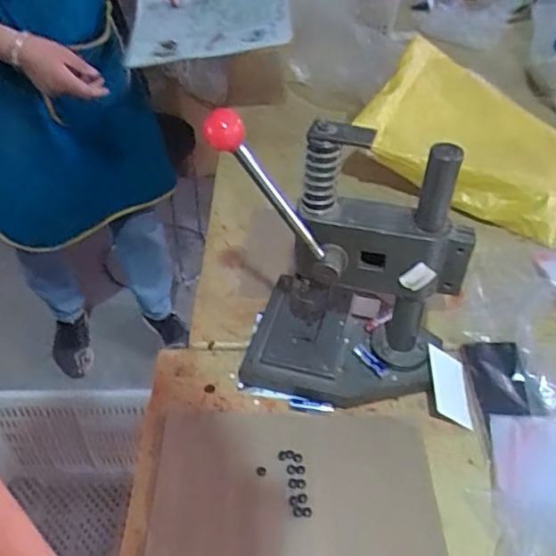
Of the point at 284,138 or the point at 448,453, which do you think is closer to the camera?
the point at 448,453

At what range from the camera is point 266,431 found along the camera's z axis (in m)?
0.631

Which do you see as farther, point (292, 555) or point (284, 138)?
point (284, 138)

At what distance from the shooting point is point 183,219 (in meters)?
2.021

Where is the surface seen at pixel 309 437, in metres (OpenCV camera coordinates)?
(0.034, 0.173, 0.626)

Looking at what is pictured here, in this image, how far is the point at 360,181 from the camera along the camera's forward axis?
3.444 feet

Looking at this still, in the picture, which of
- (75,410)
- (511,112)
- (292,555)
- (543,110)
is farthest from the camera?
(543,110)

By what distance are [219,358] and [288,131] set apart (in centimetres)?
54.9

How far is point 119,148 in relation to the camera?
126.3cm

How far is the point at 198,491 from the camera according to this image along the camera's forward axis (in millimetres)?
586

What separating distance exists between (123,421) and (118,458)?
5.98 inches

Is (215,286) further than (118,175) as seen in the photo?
No

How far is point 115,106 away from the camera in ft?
3.759

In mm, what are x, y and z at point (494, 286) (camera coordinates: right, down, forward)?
(295, 11, 782)

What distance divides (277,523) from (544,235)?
61.1 cm

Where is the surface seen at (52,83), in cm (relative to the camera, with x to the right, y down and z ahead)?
(-37.3, -32.2, 95.2)

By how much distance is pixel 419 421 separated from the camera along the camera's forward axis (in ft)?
2.105

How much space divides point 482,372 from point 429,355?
0.069m

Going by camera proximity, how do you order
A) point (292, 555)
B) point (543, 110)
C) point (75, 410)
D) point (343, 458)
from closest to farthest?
point (292, 555) < point (343, 458) < point (75, 410) < point (543, 110)

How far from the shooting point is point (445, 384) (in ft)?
2.154

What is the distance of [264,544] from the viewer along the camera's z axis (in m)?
0.548

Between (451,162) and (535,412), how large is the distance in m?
0.301

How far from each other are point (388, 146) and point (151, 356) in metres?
1.036
